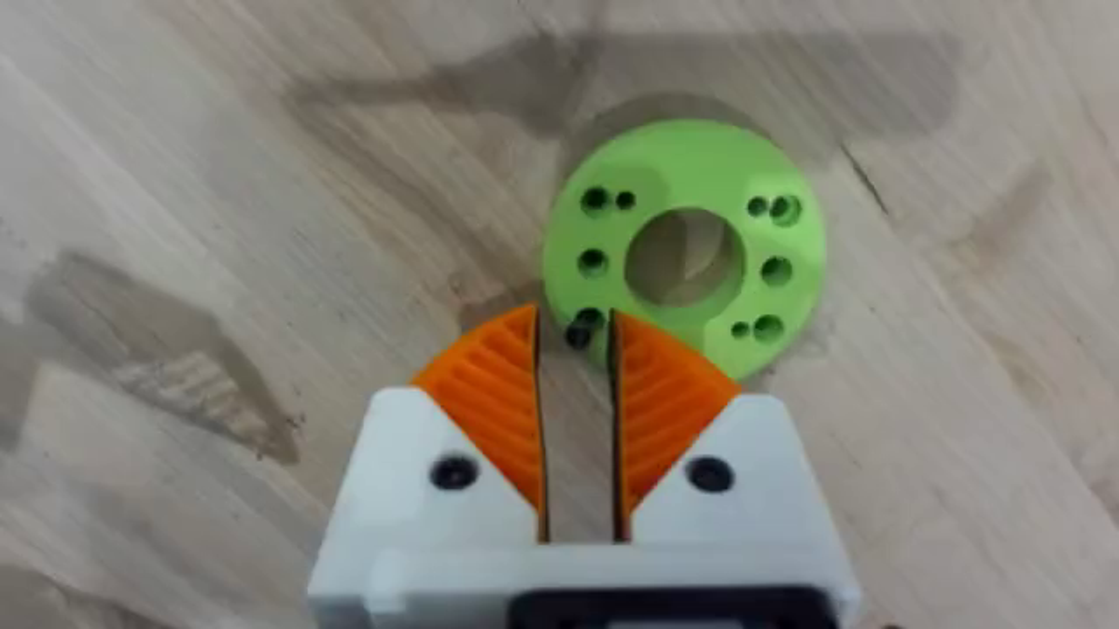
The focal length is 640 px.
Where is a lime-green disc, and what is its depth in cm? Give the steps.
Pixel: (677, 165)
Opposite edges: (558, 198), (822, 279)
Size in pixels = √((822 - 558)² + (279 - 198)²) = 276 px
Physical size ≈ 8.7 cm
Distance from the camera = focal length × physical size / size in pixels = 640 × 8.7 / 276 = 20.2 cm
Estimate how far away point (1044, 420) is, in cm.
23.8
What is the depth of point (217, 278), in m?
0.22
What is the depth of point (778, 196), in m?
0.20
